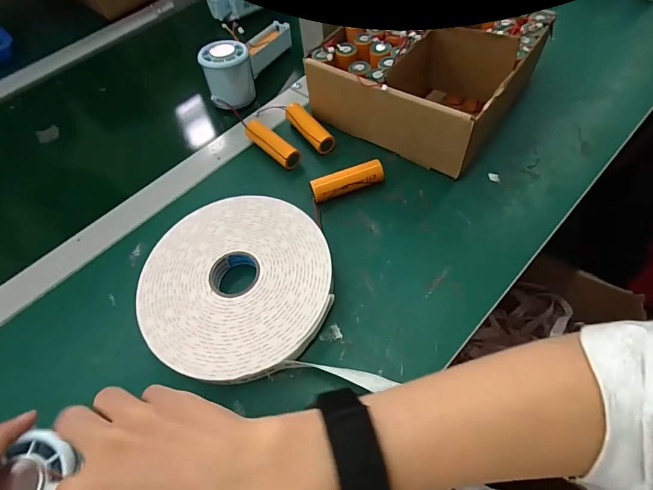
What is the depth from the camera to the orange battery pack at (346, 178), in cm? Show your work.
Edge pixels: (312, 192), (383, 168)
Actual span across the line of sight ≈ 7.3 cm
Span in the image = √((383 − 312)² + (192 − 168)²) = 75 px
Focal length ≈ 380 px
Depth = focal length × actual span / span in the image = 380 × 7.3 / 75 = 37.0 cm
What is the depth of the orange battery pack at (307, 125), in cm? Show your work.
Edge pixels: (288, 105), (331, 151)
Actual span across the line of sight ≈ 6.9 cm
Span in the image = √((331 − 288)² + (151 − 105)²) = 63 px
Depth = focal length × actual span / span in the image = 380 × 6.9 / 63 = 41.6 cm
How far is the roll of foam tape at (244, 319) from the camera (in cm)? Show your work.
Edge pixels: (135, 295), (334, 295)
Actual span across the line of sight ≈ 17.0 cm
Span in the image = 334 − 135 = 199 px
Depth = focal length × actual span / span in the image = 380 × 17.0 / 199 = 32.5 cm
